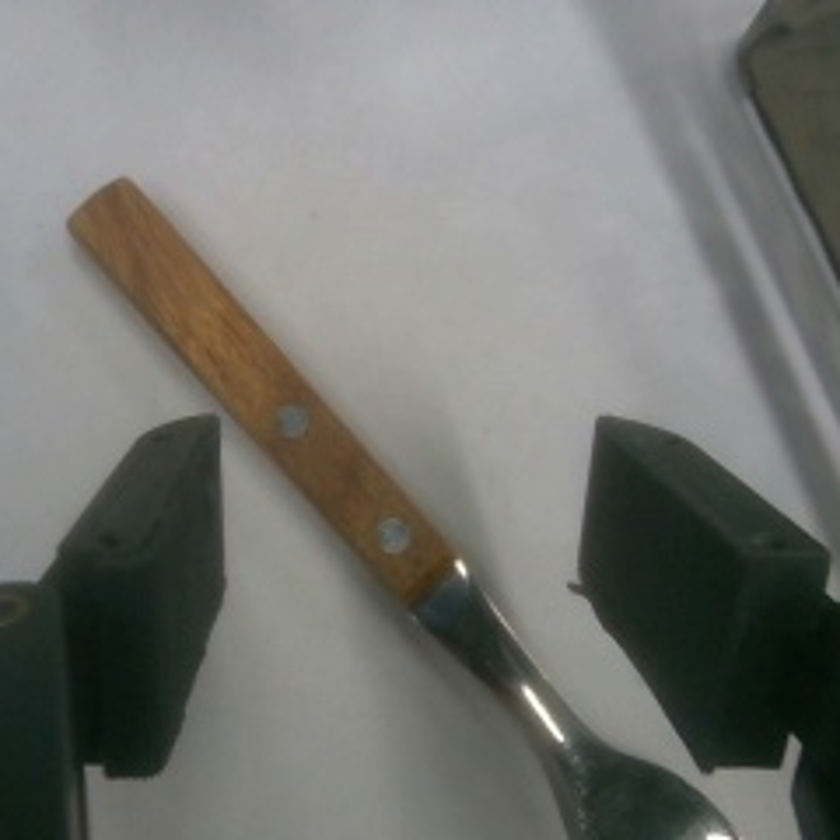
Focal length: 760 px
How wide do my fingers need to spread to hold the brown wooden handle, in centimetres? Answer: 1.4
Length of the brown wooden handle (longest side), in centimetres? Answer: 9.7
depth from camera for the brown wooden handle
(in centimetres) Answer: 14.6
